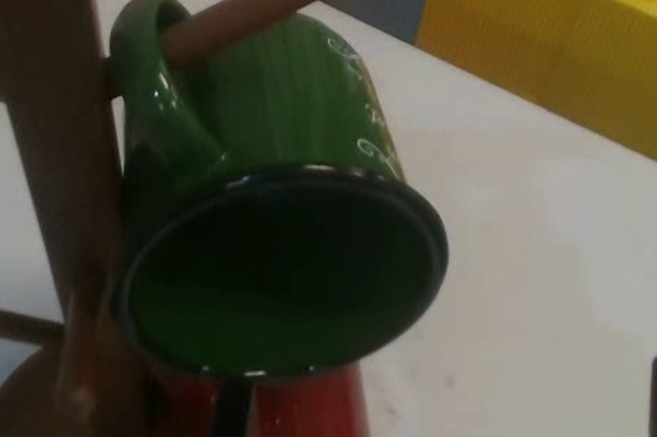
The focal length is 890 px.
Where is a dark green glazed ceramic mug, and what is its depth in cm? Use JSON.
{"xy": [285, 253], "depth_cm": 29.5}
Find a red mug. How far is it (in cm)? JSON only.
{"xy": [298, 420], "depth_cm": 32.1}
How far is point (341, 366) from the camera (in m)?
0.274
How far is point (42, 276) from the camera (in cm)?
49.5
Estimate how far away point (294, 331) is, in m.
0.281
